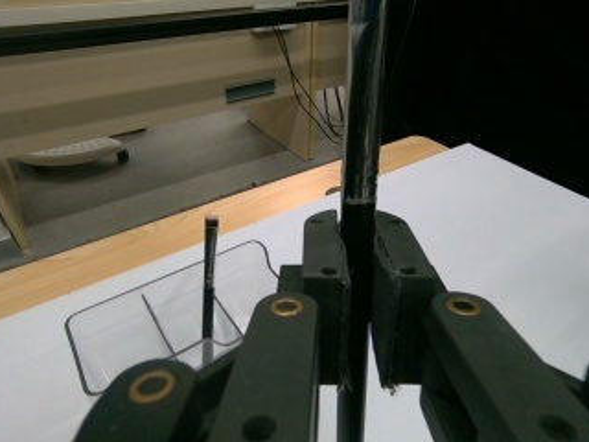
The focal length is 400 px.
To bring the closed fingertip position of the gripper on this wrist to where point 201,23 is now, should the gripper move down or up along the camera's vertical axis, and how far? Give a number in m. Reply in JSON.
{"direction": "up", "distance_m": 0.489}

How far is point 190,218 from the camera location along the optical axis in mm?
509

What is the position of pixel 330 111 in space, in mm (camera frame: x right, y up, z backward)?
(171, 515, -1867)

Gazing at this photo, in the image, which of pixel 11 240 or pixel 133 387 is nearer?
pixel 133 387

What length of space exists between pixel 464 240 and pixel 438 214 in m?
0.052

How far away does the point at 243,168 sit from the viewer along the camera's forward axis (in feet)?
5.851

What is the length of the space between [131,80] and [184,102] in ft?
0.631

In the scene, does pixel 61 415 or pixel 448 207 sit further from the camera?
pixel 448 207

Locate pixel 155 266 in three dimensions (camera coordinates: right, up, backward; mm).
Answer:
(-141, -46, -411)

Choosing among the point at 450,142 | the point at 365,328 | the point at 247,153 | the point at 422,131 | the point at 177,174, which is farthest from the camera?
the point at 247,153

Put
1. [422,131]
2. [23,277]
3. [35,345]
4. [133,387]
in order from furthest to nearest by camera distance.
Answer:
[422,131]
[23,277]
[35,345]
[133,387]

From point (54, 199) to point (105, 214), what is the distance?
0.847ft

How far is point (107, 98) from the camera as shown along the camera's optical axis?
1275 millimetres

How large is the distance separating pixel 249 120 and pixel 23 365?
6.505 feet

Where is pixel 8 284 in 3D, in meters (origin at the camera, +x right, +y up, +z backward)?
(-0.292, -0.065, -0.416)

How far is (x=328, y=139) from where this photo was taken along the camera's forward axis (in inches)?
76.08

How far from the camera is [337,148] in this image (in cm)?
196.0

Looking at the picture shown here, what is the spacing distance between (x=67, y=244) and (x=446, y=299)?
1.525m

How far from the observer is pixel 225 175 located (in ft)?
5.687

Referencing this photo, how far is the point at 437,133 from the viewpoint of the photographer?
1.546 m

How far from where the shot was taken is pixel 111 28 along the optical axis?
877 mm

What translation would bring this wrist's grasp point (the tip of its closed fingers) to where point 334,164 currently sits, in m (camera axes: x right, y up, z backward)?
(0.047, 0.095, -0.512)

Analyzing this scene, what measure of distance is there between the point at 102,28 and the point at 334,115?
3.933 ft

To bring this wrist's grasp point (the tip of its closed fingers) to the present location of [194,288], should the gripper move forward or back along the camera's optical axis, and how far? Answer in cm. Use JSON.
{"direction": "forward", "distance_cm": 16.0}

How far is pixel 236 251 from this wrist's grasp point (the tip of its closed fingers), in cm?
17.8

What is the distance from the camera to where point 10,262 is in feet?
4.272
